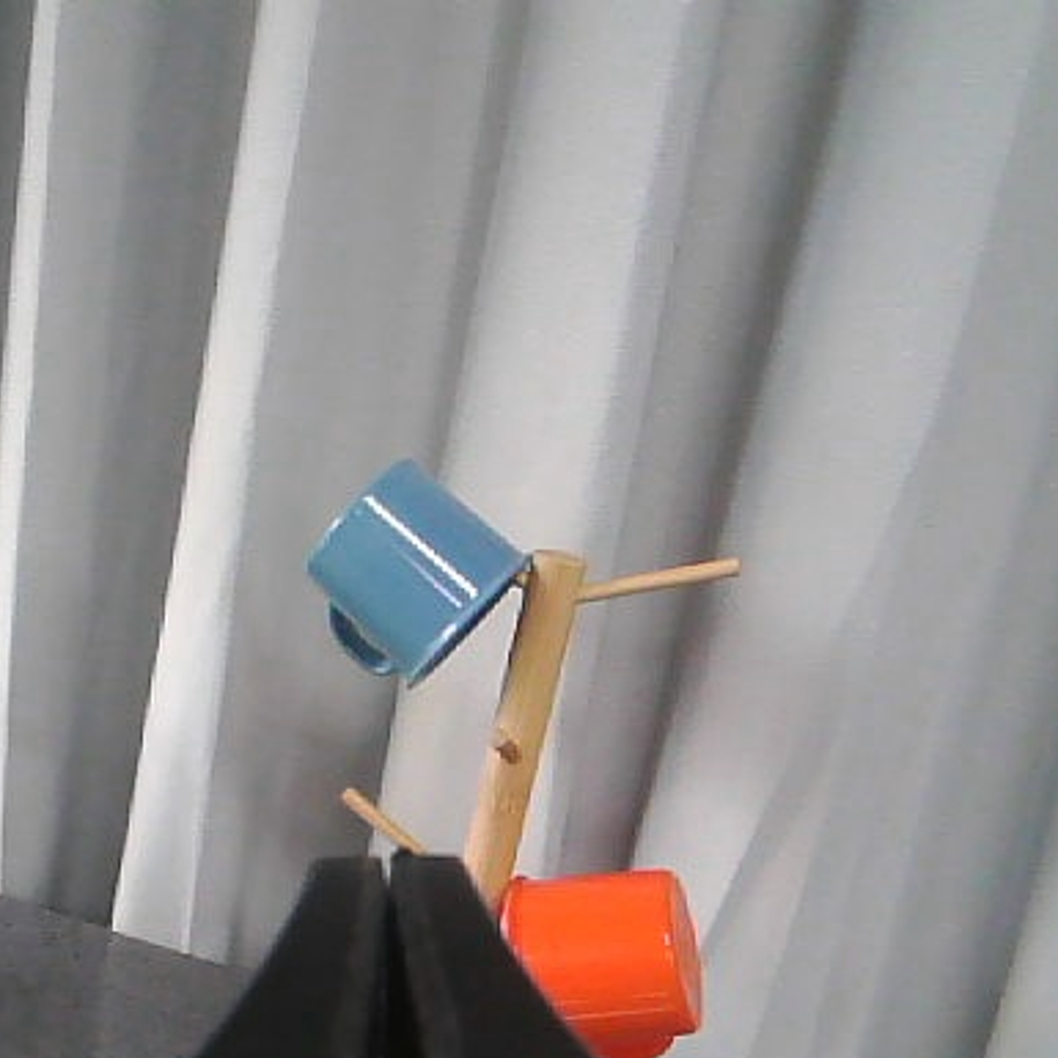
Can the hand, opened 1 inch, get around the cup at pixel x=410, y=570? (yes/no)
No
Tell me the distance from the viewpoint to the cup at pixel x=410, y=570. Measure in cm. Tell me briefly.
Relative to the camera, the cup at pixel x=410, y=570 sits at a depth of 52.9 centimeters.
